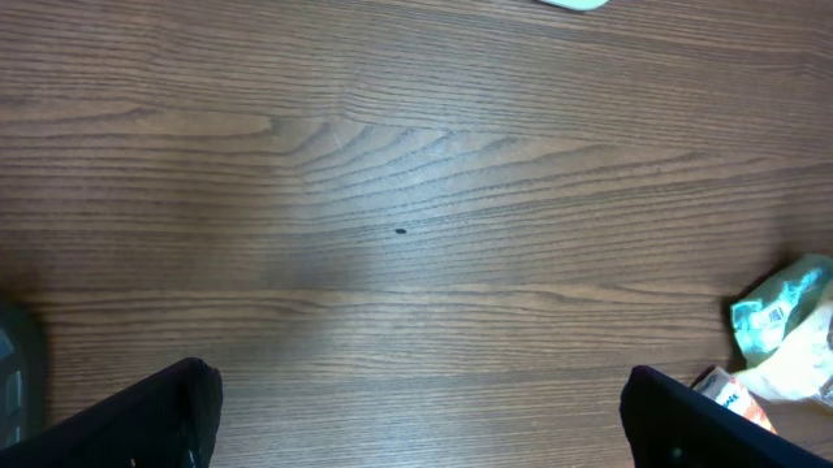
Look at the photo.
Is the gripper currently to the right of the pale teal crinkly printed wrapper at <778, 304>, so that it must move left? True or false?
False

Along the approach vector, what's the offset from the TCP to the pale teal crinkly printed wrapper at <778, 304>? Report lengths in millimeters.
240 mm

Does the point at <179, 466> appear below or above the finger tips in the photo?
Below

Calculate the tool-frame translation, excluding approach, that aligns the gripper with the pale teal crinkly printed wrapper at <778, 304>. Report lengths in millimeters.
Right by 324 mm; down by 149 mm

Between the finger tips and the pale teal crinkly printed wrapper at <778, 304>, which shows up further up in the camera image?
The pale teal crinkly printed wrapper at <778, 304>

